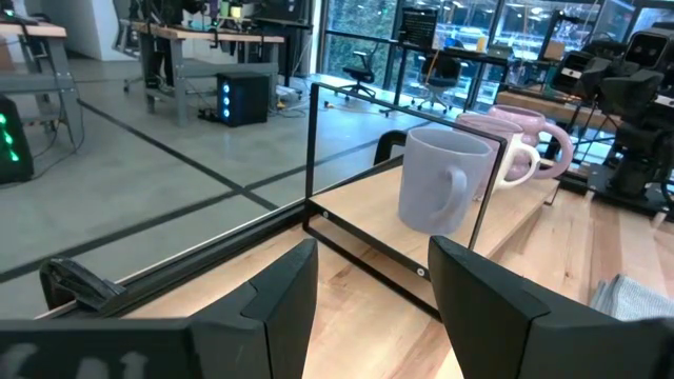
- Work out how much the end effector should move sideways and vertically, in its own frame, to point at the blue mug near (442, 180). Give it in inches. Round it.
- Right: 3 inches, down: 2 inches
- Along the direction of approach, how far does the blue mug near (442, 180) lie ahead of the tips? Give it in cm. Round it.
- About 22 centimeters
